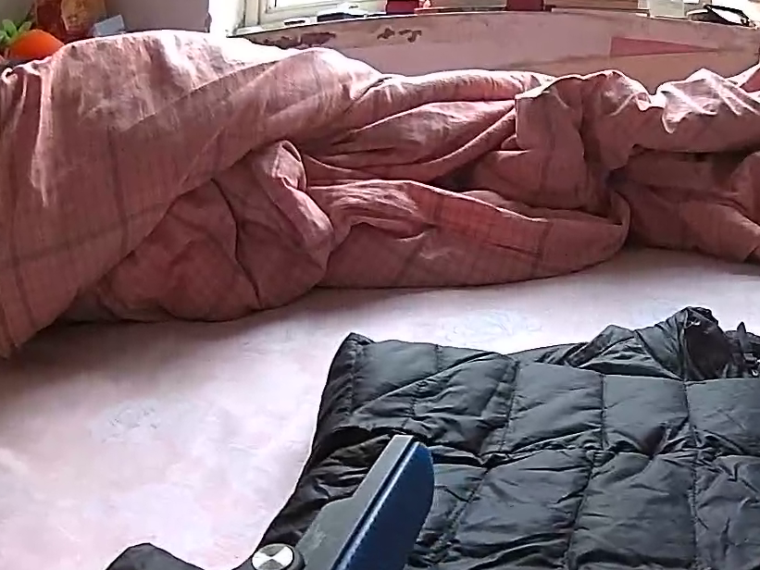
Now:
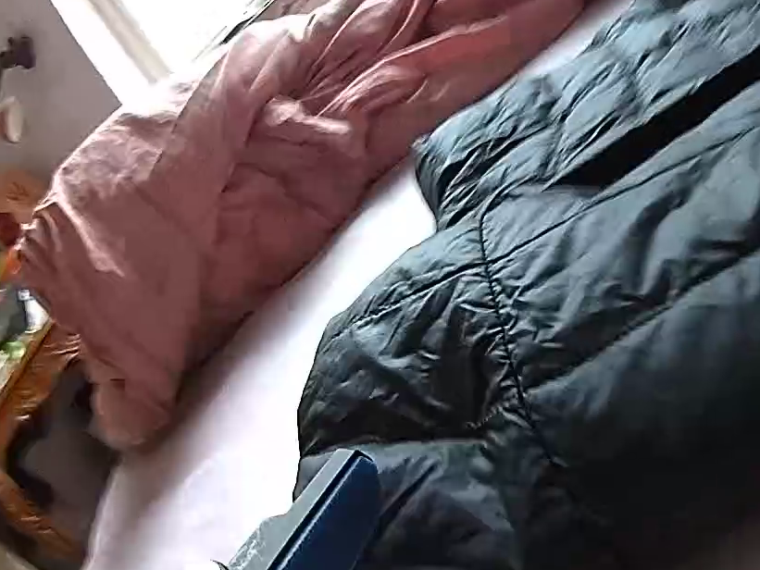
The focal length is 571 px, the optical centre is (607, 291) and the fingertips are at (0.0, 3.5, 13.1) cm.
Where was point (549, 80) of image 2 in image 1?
[516, 379]
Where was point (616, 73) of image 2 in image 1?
[577, 450]
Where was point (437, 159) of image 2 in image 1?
[350, 396]
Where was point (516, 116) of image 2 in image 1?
[452, 414]
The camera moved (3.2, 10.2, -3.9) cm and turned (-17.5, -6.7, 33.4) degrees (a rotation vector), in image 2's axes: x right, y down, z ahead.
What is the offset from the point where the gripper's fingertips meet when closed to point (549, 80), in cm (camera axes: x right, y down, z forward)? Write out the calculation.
In image 1: (516, 379)
Lens distortion: too large to triangulate
Depth by eye ≈ 33.2 cm
Right of the camera ≈ -3.6 cm
Down from the camera ≈ -13.0 cm
From the fingertips = (right, down, depth) - fingertips = (-3.6, -13.0, 33.2) - (0.0, 3.5, 13.1) = (-3.6, -16.5, 20.1) cm
Would the fingertips close on that exact spot? no
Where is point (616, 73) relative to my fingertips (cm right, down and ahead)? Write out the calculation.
In image 1: (577, 450)
Lens distortion: too large to triangulate
Depth by eye ≈ 28.7 cm
Right of the camera ≈ 0.5 cm
Down from the camera ≈ -11.5 cm
From the fingertips = (right, down, depth) - fingertips = (0.5, -11.5, 28.7) - (0.0, 3.5, 13.1) = (0.5, -15.0, 15.6) cm
Would the fingertips close on that exact spot? no
